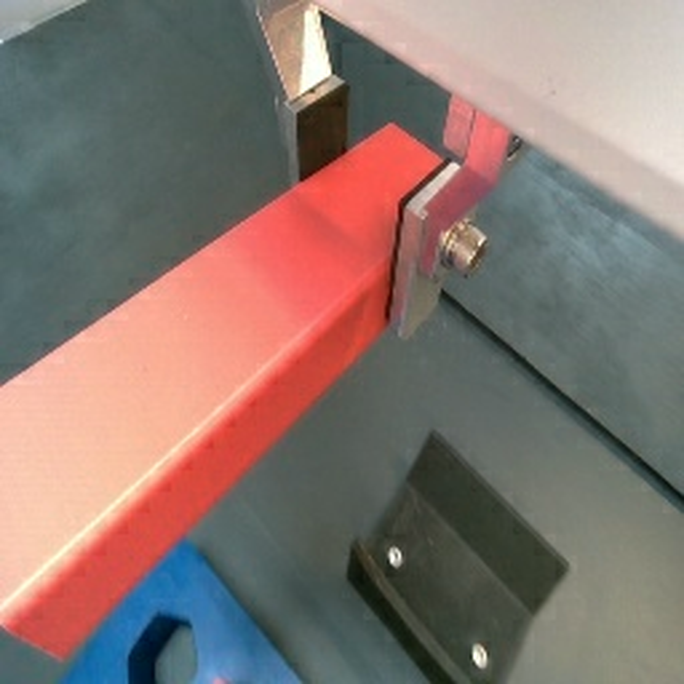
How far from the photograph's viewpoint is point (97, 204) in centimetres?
37.0

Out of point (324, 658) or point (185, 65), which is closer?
point (324, 658)

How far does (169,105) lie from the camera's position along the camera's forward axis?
398mm

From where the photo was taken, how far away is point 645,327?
1.163 feet

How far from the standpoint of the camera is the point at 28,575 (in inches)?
3.06

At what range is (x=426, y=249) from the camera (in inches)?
4.53

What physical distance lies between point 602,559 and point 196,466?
35.9cm

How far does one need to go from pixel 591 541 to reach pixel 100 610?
1.205ft

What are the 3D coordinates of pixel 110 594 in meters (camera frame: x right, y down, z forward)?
(-0.051, 0.043, 0.095)

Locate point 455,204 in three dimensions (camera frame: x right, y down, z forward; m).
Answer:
(0.033, -0.029, 0.113)

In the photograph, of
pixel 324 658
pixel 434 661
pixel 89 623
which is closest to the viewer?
pixel 89 623

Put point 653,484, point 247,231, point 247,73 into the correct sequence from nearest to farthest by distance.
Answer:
1. point 247,231
2. point 653,484
3. point 247,73

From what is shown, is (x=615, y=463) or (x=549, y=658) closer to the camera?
(x=549, y=658)

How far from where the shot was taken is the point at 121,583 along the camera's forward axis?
96 millimetres

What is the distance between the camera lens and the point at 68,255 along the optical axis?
36.0 centimetres

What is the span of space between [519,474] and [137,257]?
14.86 inches

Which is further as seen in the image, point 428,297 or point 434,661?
point 434,661

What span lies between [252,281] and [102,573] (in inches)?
2.52

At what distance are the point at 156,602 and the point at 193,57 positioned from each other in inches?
14.38

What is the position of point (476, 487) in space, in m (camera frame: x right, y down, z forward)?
(0.110, 0.082, 0.321)

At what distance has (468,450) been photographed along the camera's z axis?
37.0cm

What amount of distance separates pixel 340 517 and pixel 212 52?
1.177ft

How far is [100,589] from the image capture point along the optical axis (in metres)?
0.091
